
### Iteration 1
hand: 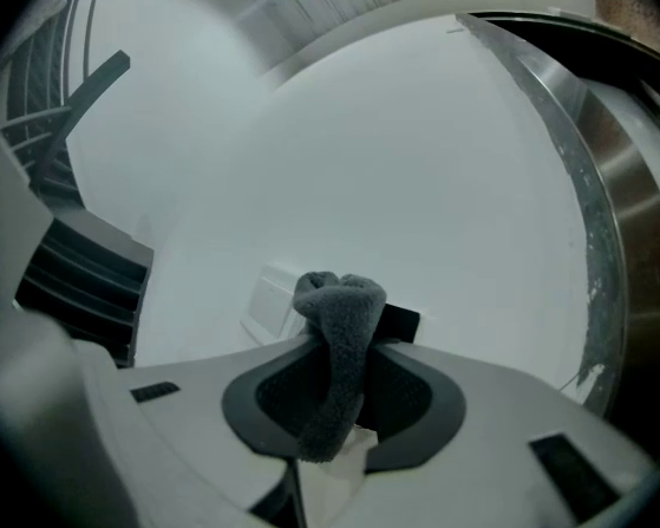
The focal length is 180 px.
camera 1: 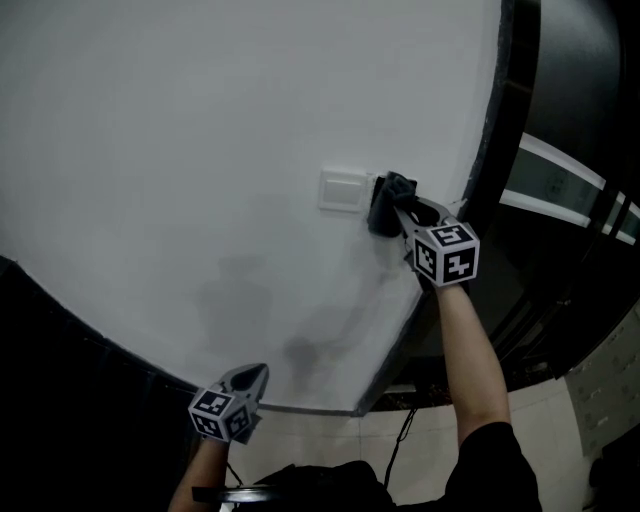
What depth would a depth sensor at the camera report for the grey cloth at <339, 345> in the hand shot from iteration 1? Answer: The grey cloth at <339, 345> in the hand shot from iteration 1 sits about 3.5 inches away.

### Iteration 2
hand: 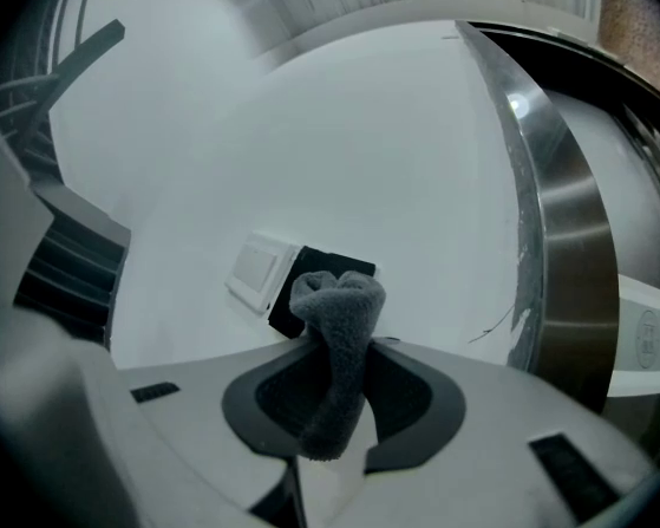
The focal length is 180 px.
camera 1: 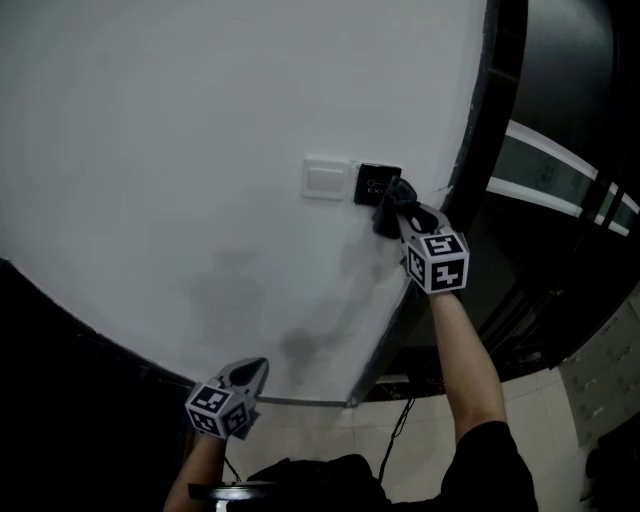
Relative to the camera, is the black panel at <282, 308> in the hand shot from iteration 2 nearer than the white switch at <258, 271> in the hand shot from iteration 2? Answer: yes
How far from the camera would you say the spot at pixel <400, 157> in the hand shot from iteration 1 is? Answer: Depth: 5.6 inches.
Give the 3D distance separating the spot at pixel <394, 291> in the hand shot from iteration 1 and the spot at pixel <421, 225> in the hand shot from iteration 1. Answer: approx 2.0 inches
